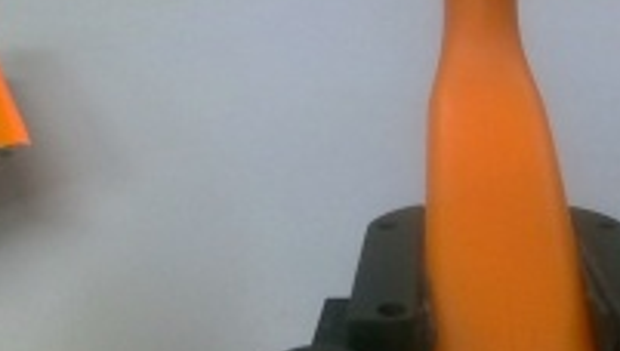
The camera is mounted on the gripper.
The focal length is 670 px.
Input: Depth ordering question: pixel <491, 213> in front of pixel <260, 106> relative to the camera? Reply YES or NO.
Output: YES.
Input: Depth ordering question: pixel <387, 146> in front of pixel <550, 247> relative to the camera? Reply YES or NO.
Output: NO.
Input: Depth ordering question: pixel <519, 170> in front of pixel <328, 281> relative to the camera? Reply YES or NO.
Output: YES.
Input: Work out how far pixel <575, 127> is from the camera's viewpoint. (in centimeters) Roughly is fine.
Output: Seen from the camera, pixel <575, 127> lies at a depth of 26 cm.
